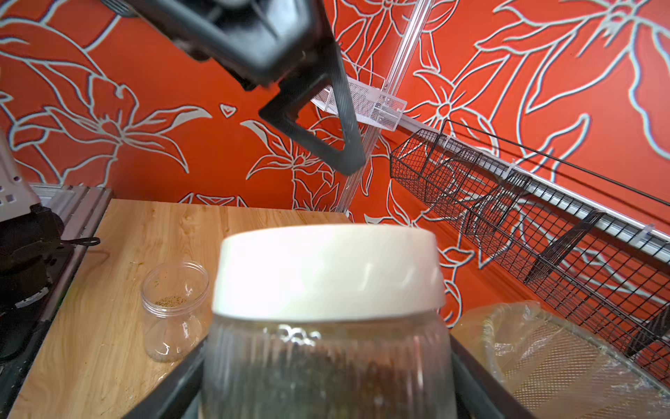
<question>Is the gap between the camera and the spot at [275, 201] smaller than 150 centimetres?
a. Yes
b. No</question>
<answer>a. Yes</answer>
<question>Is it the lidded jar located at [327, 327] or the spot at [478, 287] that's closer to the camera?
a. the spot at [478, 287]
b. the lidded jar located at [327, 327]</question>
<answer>b. the lidded jar located at [327, 327]</answer>
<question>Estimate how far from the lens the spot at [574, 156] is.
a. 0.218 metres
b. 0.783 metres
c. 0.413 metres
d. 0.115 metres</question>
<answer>c. 0.413 metres</answer>
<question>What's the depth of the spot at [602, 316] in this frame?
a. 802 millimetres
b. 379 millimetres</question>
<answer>b. 379 millimetres</answer>
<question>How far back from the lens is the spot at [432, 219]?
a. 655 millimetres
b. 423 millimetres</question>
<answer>a. 655 millimetres</answer>
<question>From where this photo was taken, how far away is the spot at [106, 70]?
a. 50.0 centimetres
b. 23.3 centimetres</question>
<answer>a. 50.0 centimetres</answer>
